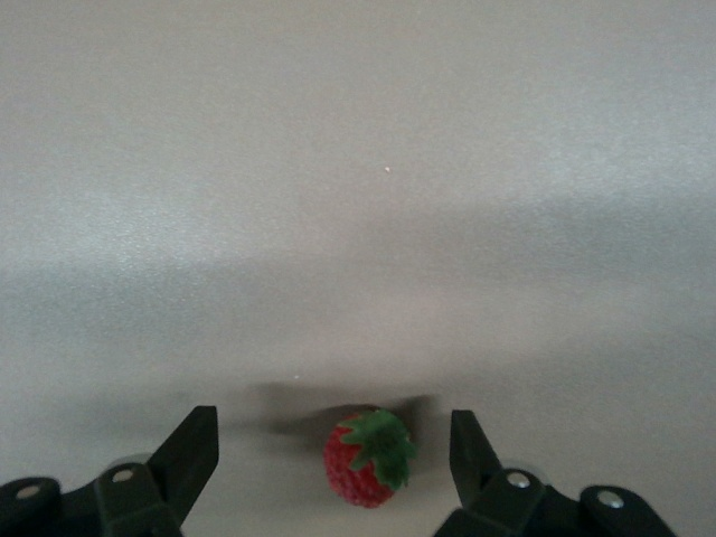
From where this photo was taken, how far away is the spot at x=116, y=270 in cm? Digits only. 16.9
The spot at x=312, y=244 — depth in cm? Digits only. 16.4
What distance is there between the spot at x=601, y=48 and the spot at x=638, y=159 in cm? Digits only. 4.1
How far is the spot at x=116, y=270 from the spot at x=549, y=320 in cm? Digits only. 16.7
